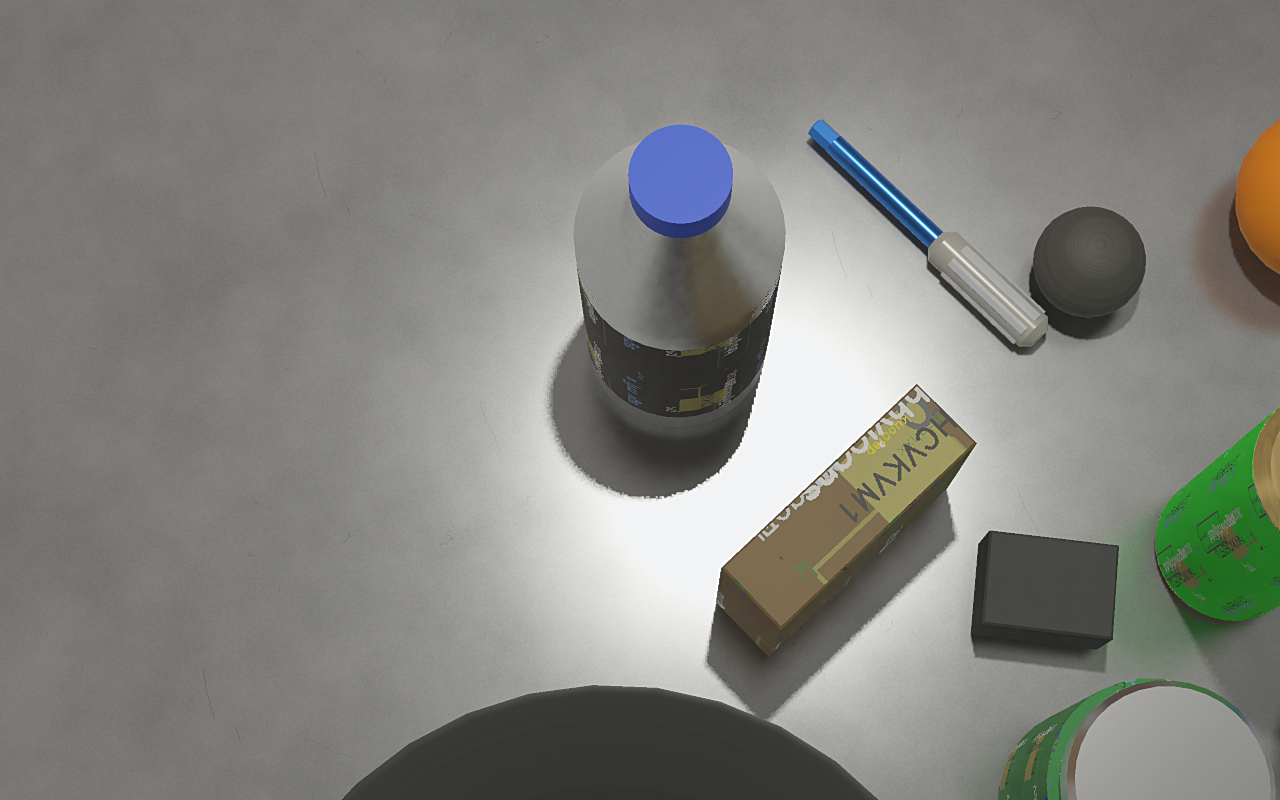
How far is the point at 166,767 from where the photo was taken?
2.361ft

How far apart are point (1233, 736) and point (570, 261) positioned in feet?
0.975

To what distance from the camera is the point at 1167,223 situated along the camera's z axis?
0.764m

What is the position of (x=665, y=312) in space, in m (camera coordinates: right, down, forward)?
(0.008, -0.027, 0.623)

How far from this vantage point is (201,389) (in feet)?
2.470

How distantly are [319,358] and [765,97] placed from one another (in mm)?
194

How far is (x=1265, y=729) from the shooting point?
0.718 metres

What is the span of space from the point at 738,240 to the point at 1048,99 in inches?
8.49

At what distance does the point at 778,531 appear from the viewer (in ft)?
2.169

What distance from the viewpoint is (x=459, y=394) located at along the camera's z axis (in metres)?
0.751

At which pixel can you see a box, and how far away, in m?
(842, 520), 0.662 m

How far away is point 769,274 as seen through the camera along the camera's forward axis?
63.1 centimetres

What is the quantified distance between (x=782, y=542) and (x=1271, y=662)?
0.193 m

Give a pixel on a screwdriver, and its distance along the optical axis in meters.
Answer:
(946, 249), 0.747 meters

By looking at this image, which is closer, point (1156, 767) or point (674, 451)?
point (1156, 767)

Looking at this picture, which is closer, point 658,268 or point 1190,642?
point 658,268

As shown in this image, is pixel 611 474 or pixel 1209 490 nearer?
pixel 1209 490

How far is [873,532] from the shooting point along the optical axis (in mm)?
661

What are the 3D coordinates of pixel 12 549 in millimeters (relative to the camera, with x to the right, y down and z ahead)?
(-226, 54, 739)
